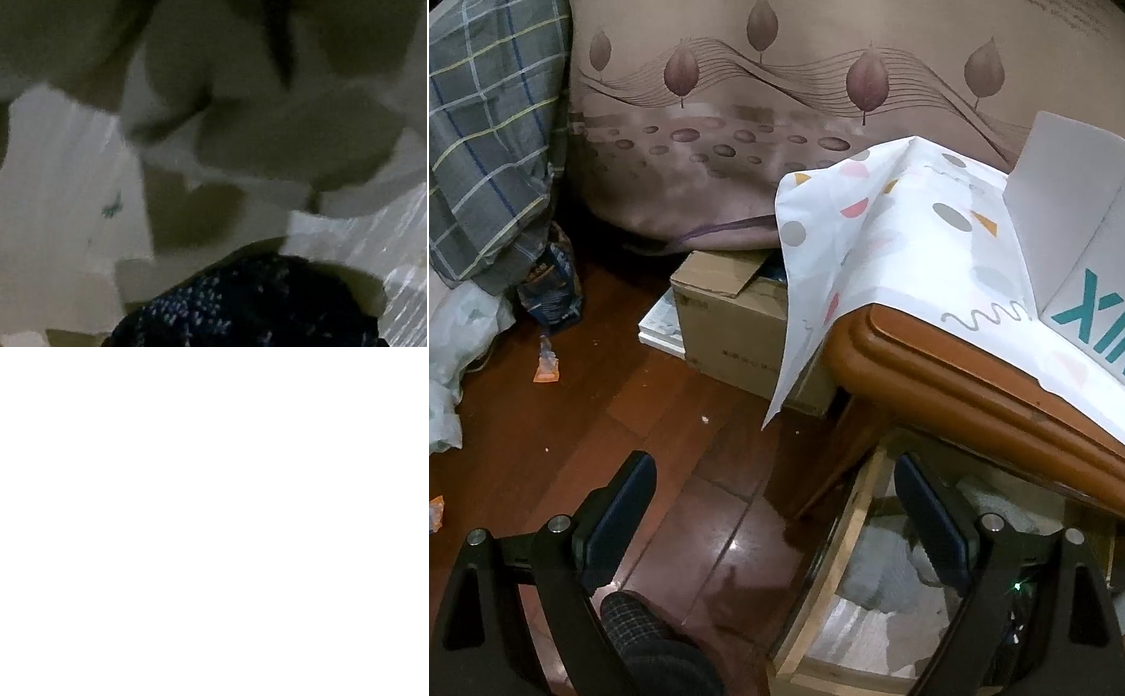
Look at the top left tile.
Find the real distance, not the image one, between the spot at 26,257 and the spot at 100,117. Roughly is fine.
roughly 4 cm
Depth reading at the spot at 51,280? Roughly is fine.
The depth is 9 cm.
Estimate the distance from the camera to the spot at 26,257. Roughly is fine.
The camera is 9 cm from the spot at 26,257.
The spot at 374,216 — depth? Roughly is fine.
8 cm from the camera.
How far is the spot at 100,142 from where the picture was taken? Roughly is fine.
I'd say 8 cm.
